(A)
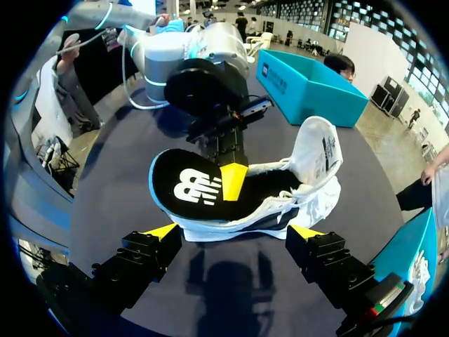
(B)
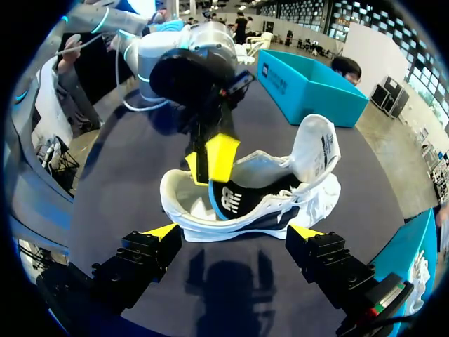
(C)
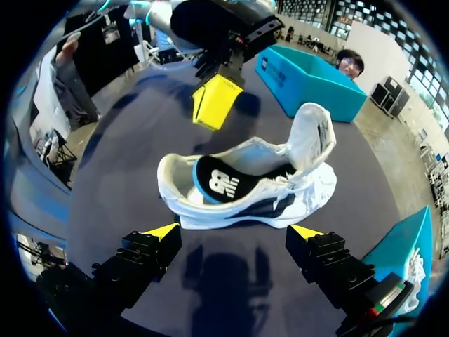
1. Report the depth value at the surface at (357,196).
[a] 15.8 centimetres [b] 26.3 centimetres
b
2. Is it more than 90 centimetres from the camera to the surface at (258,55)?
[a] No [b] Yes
a
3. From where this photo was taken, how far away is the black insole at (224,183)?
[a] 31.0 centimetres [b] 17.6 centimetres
b
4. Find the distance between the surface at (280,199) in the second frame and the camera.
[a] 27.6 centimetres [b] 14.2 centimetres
b
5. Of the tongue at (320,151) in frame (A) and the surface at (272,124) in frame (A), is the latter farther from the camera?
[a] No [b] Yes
b
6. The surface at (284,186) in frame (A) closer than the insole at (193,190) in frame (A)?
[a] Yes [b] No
b
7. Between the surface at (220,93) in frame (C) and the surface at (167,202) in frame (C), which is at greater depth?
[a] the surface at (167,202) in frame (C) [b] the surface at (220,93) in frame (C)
a
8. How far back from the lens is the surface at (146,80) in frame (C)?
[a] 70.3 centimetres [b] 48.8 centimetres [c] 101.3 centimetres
b
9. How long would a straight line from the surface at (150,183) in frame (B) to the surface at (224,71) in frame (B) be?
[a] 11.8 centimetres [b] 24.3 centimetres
b
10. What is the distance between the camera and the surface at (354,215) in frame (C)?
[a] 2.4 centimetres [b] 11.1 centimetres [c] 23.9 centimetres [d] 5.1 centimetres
c
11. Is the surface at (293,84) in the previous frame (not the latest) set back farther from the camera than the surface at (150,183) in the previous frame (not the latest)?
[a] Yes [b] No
a
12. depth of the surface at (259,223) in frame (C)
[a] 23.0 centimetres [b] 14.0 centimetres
a
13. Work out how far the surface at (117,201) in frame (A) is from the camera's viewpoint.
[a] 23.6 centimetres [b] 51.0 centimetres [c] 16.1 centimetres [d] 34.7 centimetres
a
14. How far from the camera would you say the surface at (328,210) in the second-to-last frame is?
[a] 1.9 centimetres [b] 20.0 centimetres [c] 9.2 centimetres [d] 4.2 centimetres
b
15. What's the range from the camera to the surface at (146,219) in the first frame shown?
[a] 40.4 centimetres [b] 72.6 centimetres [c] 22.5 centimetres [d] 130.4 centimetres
c
